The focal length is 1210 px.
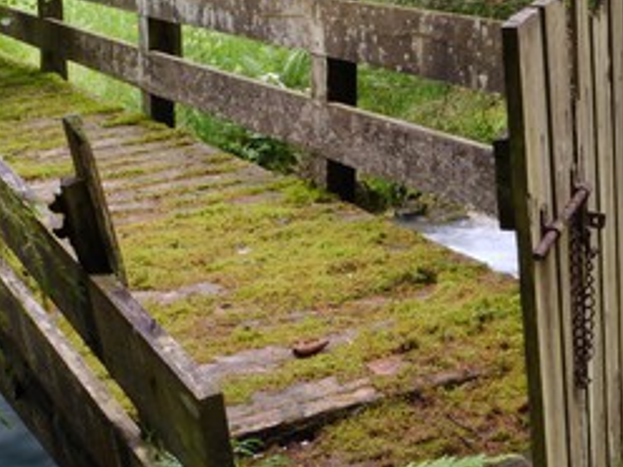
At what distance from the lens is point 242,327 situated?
4.65m

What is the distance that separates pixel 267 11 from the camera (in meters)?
6.42

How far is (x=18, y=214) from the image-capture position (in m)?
3.72

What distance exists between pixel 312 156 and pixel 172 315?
2.04 m

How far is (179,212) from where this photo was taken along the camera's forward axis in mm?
6207

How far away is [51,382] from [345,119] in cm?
215

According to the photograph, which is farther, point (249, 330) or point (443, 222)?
point (443, 222)

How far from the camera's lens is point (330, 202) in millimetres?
6264

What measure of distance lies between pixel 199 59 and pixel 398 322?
8.68m

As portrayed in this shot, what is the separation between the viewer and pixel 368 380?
410 centimetres

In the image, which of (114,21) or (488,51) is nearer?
(488,51)

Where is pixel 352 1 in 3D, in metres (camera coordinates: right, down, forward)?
(0.20, -1.09, 5.75)

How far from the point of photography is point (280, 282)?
5.11 metres

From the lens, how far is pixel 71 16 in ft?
49.4

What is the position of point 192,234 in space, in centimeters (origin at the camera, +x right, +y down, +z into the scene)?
(-57, 1, 581)

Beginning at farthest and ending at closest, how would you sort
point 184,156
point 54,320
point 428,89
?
point 428,89 → point 184,156 → point 54,320

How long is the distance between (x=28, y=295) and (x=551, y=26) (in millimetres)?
2607

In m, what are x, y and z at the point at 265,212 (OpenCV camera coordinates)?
(-0.23, -0.11, 6.12)

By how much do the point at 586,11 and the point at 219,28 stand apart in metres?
4.35

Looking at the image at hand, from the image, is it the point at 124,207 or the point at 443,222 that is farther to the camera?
the point at 443,222

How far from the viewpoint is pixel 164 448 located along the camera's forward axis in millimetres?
3424

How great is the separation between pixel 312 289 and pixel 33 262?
53.9 inches

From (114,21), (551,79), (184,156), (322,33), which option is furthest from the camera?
(114,21)
